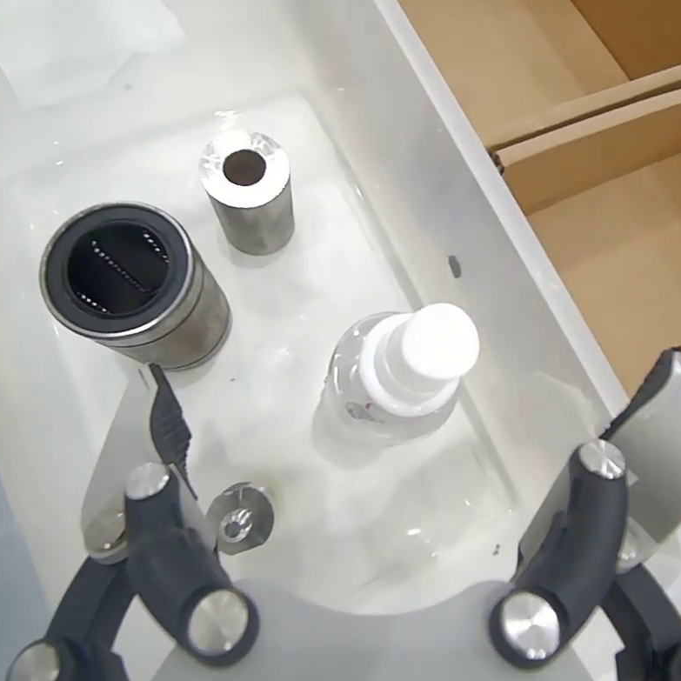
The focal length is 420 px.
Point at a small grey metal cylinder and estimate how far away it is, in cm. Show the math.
Pixel: (243, 168)
Edge pixels: (241, 130), (251, 254)
Size in pixels = √((251 − 241)² + (254 − 130)²) = 124 px
Actual size ≈ 5.8 cm
Distance from the camera = focal length × actual size / size in pixels = 420 × 5.8 / 124 = 19.6 cm
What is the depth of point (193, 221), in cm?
22.1
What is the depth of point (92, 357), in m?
0.198
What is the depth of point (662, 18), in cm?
25.6
